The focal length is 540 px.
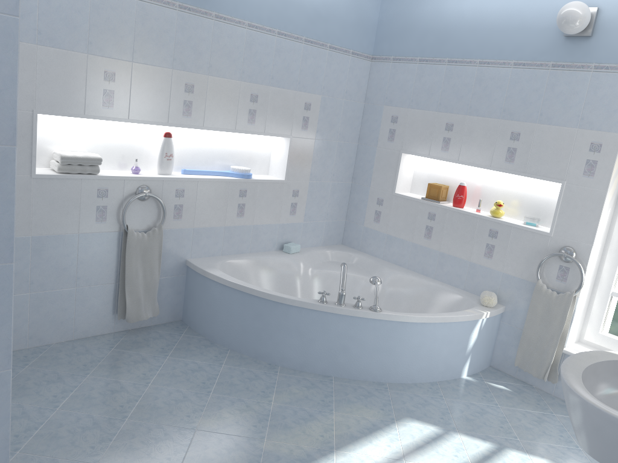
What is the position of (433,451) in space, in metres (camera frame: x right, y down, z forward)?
(0.61, 1.09, 2.64)

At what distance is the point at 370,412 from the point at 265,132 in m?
2.02

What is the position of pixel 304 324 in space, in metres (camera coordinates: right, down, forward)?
(-0.03, 0.56, 3.20)

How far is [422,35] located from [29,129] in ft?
9.09

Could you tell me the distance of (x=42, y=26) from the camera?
2693mm

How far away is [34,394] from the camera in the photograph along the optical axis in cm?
263

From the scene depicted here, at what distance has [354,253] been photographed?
4468mm

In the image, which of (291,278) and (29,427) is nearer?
(29,427)

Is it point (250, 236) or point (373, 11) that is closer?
point (250, 236)

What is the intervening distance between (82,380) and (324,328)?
4.44 feet

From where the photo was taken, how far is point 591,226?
3.21m

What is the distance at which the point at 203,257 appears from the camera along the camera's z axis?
3.73 meters

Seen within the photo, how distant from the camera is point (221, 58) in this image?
3.42 metres

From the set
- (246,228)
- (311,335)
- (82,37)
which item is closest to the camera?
(82,37)

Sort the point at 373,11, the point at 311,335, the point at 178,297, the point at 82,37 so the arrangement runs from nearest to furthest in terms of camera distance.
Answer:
1. the point at 82,37
2. the point at 311,335
3. the point at 178,297
4. the point at 373,11

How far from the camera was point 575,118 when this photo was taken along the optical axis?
324 cm

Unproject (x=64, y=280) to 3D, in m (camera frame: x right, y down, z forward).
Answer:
(-1.42, 0.28, 3.10)

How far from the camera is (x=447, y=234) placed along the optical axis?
12.9ft

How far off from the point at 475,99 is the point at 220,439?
108 inches

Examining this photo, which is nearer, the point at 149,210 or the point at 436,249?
the point at 149,210

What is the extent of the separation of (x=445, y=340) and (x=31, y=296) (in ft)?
8.02

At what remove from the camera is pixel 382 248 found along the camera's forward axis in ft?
14.3

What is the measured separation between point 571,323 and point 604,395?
1.59 metres
